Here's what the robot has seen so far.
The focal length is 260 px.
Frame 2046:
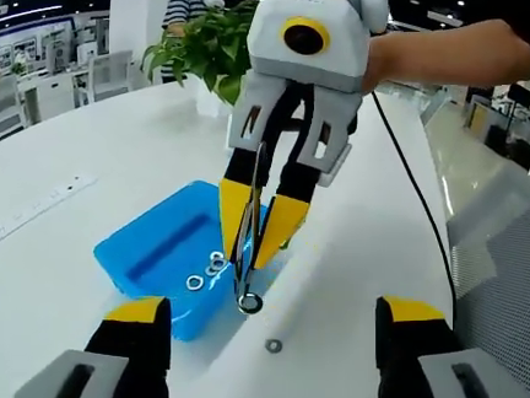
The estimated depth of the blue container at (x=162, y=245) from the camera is 11.4 inches.
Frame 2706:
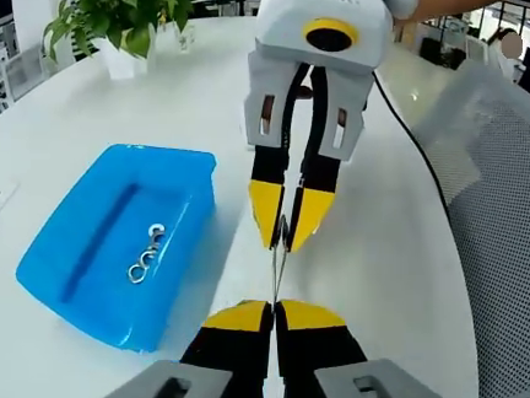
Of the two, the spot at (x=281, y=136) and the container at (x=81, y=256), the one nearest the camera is the spot at (x=281, y=136).
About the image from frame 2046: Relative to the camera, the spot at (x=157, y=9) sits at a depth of 88.4 inches.
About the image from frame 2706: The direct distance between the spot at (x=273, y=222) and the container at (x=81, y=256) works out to 7.1 inches.
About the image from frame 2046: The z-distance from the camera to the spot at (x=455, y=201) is 82.0 inches.
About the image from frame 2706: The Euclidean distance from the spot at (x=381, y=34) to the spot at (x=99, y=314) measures 10.1 inches.
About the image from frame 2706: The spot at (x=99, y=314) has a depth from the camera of 6.3 inches.
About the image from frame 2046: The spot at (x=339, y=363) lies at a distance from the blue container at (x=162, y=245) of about 9.1 inches.
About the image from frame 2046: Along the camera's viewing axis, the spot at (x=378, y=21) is 4.7 inches out.
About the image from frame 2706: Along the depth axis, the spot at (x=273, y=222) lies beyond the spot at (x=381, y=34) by 2.9 inches.
